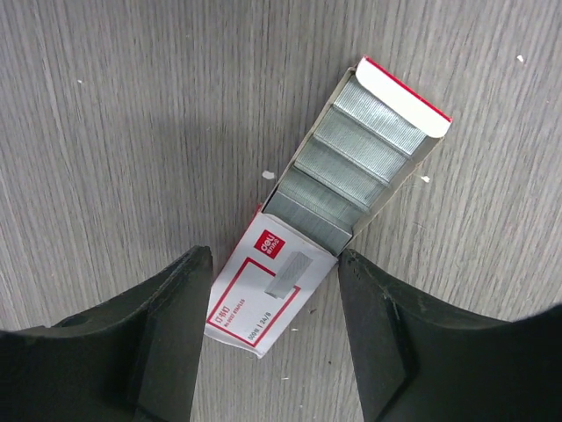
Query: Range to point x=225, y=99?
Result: Approx. 132mm.
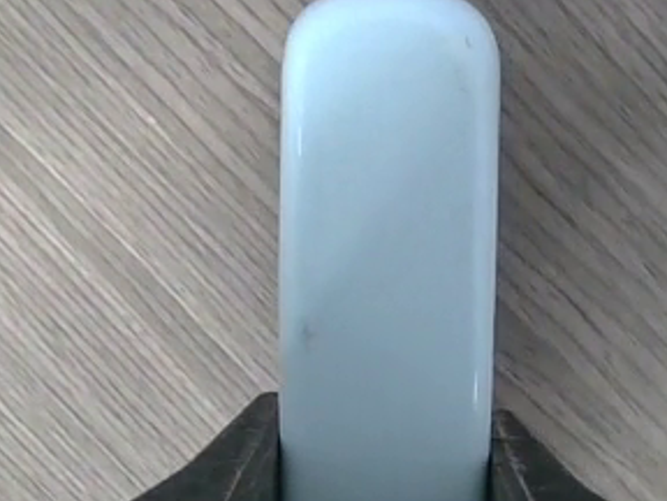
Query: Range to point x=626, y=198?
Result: Approx. 156mm.
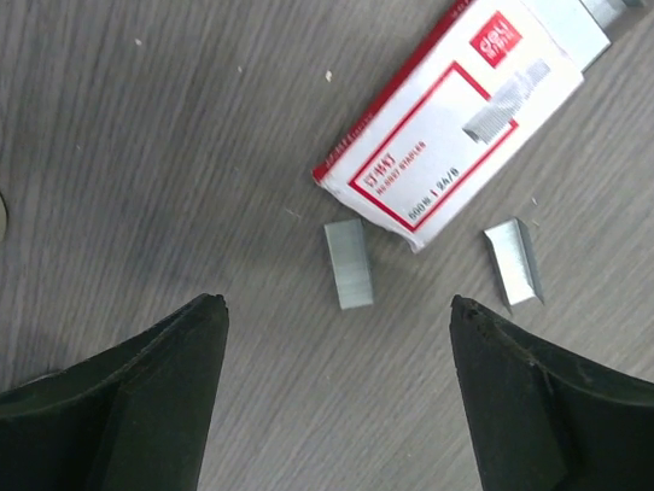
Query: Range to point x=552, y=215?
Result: Approx. 158mm.
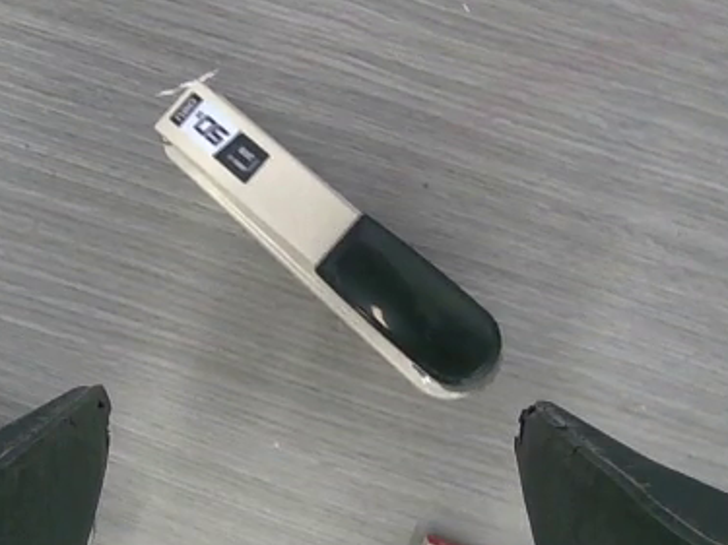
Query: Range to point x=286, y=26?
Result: Approx. 305mm.
